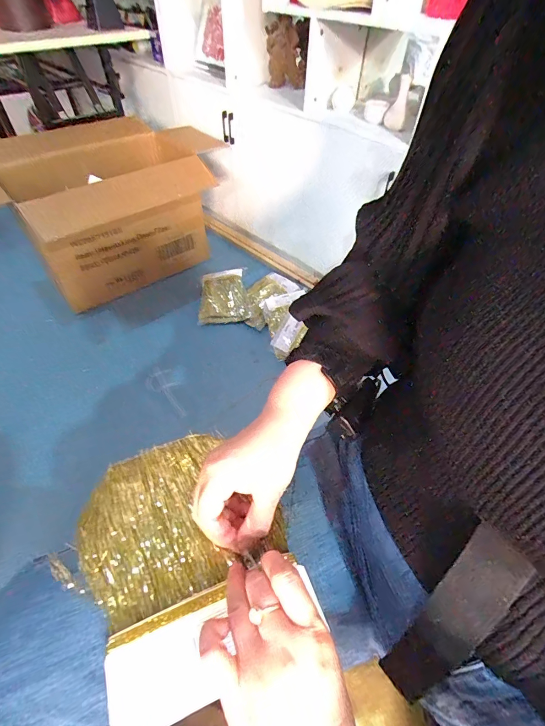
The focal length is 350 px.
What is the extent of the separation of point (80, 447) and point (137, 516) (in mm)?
772

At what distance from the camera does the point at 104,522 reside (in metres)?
0.33

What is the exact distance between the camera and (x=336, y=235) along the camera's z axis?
1294mm

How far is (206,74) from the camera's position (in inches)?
62.89

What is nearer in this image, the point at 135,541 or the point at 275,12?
the point at 135,541

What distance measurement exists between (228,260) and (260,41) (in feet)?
2.75

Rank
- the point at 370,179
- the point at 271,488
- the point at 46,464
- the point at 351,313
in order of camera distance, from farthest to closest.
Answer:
the point at 370,179, the point at 46,464, the point at 351,313, the point at 271,488

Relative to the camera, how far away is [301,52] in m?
1.48

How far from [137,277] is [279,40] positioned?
1.11m

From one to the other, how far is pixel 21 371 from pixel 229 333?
654mm

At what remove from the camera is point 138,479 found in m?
0.36

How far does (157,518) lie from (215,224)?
4.790 feet

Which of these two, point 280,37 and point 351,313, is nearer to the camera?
point 351,313

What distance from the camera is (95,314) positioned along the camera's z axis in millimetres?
1447

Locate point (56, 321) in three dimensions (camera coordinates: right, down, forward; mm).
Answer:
(-839, -161, 1357)

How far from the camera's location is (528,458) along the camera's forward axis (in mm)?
243

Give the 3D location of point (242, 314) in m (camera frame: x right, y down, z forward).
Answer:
(-0.115, -0.186, 1.342)

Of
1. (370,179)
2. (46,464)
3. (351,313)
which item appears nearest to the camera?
(351,313)

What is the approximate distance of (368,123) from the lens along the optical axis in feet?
3.76

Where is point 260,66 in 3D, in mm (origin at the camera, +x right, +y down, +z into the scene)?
(-49, -1198, 1409)

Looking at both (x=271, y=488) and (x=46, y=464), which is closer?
(x=271, y=488)

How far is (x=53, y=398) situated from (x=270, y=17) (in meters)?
1.59

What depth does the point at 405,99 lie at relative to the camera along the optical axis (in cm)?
105.3
